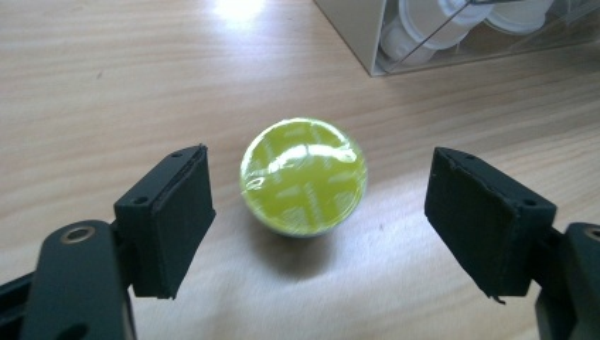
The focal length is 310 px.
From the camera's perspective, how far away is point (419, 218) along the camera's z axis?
0.16m

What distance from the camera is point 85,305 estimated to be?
5.1 centimetres

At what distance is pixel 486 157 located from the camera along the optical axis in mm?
192

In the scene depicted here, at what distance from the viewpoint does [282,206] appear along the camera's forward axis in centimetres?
12.3

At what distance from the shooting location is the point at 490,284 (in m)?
0.08

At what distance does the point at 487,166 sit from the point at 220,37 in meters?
0.22

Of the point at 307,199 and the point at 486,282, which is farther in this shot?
the point at 307,199

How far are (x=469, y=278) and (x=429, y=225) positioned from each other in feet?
0.10

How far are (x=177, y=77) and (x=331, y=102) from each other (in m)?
0.11

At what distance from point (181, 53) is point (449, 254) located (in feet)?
0.72

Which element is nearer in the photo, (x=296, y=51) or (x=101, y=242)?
(x=101, y=242)

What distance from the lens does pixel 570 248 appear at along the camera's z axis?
0.201 ft

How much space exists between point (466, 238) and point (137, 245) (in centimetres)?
8.5

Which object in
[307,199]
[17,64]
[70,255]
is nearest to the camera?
[70,255]

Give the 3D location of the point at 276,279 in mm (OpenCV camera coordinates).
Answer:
(-10, 50, 139)

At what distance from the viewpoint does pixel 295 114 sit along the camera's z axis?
20.0 cm

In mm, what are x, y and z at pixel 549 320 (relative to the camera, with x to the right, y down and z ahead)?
(52, 31, 63)

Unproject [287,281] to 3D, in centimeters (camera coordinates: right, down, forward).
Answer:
(-0.5, 5.1, 13.9)

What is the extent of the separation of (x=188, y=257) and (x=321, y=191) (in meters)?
0.06

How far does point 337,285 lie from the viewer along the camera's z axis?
14.0cm

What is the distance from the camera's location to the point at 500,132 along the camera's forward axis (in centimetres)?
20.7

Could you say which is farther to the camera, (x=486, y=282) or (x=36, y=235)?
(x=36, y=235)

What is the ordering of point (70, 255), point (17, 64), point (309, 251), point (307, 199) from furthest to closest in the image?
point (17, 64) → point (309, 251) → point (307, 199) → point (70, 255)
